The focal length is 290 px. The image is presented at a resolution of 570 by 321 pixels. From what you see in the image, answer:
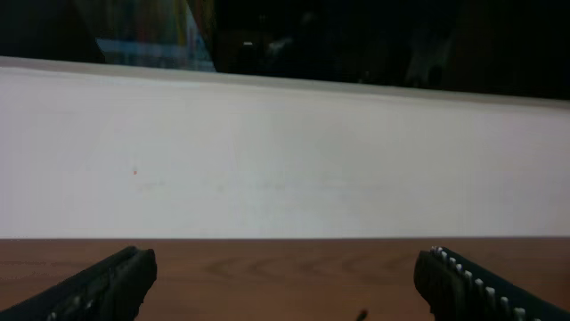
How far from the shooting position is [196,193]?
2.156 ft

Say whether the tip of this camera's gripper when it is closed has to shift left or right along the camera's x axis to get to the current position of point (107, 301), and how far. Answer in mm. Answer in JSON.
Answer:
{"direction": "left", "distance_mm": 48}

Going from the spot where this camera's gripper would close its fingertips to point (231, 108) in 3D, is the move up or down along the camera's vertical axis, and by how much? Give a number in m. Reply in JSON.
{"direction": "up", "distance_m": 0.144}

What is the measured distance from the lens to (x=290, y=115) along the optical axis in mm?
631

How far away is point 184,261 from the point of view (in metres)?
0.607

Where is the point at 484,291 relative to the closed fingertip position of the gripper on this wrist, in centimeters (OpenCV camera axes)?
(4.9, -0.2, -2.6)

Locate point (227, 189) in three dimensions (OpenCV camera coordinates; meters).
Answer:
(-0.135, 0.066, 0.663)

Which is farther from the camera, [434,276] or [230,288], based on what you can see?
[230,288]

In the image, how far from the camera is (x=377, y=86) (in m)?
0.648

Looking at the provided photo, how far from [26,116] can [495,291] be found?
0.760 metres

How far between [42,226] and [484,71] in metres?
1.073

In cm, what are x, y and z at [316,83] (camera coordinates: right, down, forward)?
(6.4, -16.5, 61.8)

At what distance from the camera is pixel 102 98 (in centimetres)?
57.3

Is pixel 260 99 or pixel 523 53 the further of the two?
pixel 523 53

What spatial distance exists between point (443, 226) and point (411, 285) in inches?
9.71

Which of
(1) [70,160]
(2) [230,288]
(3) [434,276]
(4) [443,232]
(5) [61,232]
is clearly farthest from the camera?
(4) [443,232]

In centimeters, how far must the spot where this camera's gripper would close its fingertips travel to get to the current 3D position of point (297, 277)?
54.0

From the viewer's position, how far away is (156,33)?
0.565 metres

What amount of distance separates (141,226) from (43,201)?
20.7cm

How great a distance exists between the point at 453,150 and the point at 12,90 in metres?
0.953

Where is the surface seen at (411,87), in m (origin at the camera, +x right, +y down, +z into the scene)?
(0.288, -0.168, 0.663)

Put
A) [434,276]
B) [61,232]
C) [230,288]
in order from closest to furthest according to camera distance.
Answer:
[434,276], [230,288], [61,232]

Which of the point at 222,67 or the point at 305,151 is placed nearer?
the point at 222,67

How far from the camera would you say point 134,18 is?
55.3 centimetres

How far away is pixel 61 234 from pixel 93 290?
2.471 feet

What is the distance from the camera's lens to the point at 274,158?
2.150 feet

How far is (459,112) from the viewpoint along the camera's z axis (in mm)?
676
